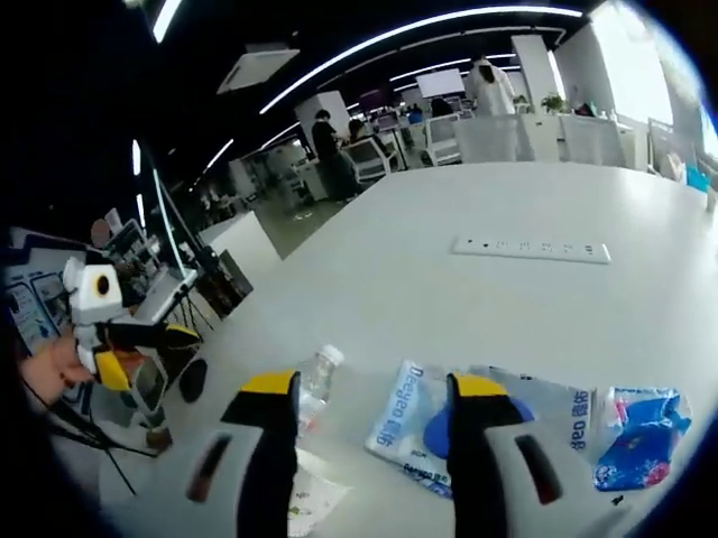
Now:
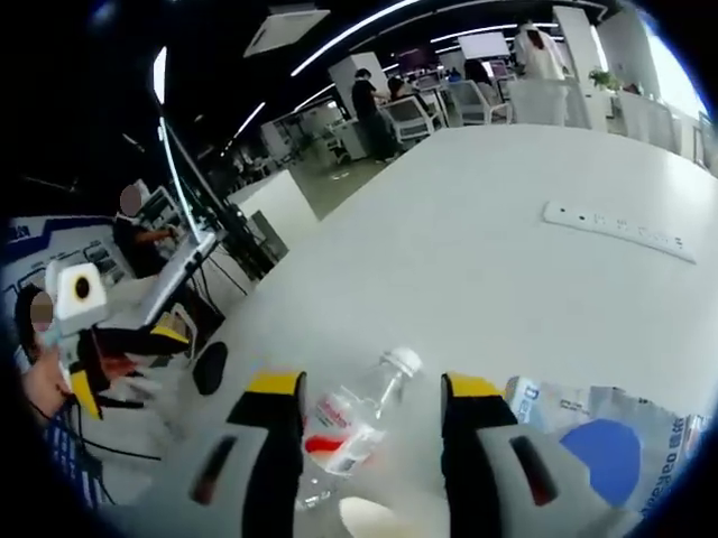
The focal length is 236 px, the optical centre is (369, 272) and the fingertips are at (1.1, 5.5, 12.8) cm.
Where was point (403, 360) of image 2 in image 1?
[330, 354]
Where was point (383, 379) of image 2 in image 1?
[317, 368]
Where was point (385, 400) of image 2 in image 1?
[318, 380]
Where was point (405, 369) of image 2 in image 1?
[332, 359]
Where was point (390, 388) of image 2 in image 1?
[322, 373]
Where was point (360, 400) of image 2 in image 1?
[304, 387]
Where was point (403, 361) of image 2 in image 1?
[329, 354]
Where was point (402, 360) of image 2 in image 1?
[329, 353]
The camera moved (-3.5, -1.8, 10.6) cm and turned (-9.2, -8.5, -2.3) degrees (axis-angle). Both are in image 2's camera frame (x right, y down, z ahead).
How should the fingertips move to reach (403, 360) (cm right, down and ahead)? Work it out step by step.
In image 1: (330, 354)
Lens distortion: small
With the camera's turn undone = (330, 354) rotated by (9.2, 8.5, 2.3) degrees = (364, 312)
Shift in y = 312 - 360 = -48 px
Pixels from centre = 312 - 272 = 40 px
Depth = (focal length * move down - pixels from centre * move ahead) / shift = (236 * (-1.8) - 40 * 10.6) / (-48) = (-424.8 - 424) / (-48) = -848.8 / (-48) = 17.7 cm
Right of the camera ~ 2.7 cm
Down from the camera ~ 7.0 cm
Offset = (right, down, depth) - fingertips = (2.7, 7.0, 17.7) - (1.1, 5.5, 12.8) = (1.6, 1.5, 4.9) cm
Between the fingers? no
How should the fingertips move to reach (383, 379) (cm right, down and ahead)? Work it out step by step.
In image 1: (317, 368)
Lens distortion: small
With the camera's turn undone = (317, 368) rotated by (9.2, 8.5, 2.3) degrees = (352, 323)
Shift in y = 323 - 379 = -56 px
Pixels from centre = 323 - 272 = 51 px
Depth = (focal length * move down - pixels from centre * move ahead) / shift = (236 * (-1.8) - 51 * 10.6) / (-56) = (-424.8 - 540.6) / (-56) = -965.4 / (-56) = 17.2 cm
Right of the camera ~ 1.1 cm
Down from the camera ~ 8.4 cm
Offset = (right, down, depth) - fingertips = (1.1, 8.4, 17.2) - (1.1, 5.5, 12.8) = (0.0, 2.9, 4.4) cm
Between the fingers? no
